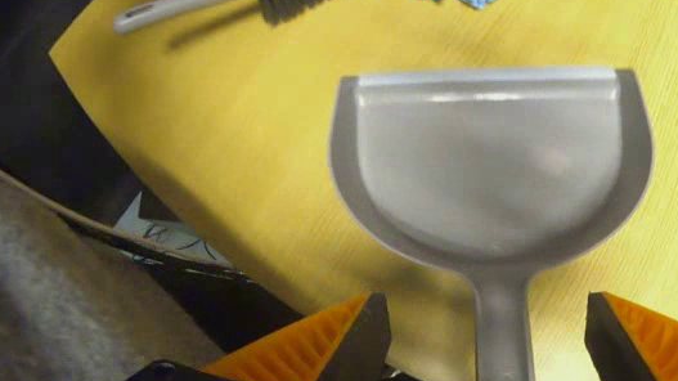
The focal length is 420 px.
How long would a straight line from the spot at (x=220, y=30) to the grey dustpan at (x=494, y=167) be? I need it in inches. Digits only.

12

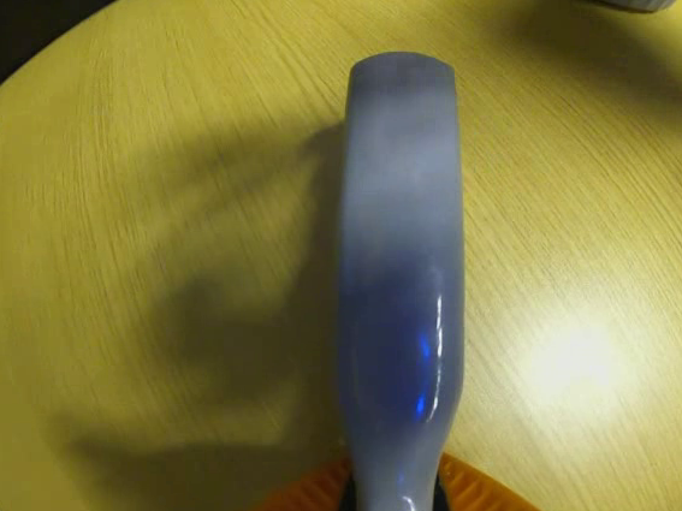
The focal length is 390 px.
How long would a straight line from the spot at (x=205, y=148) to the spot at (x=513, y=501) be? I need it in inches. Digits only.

8

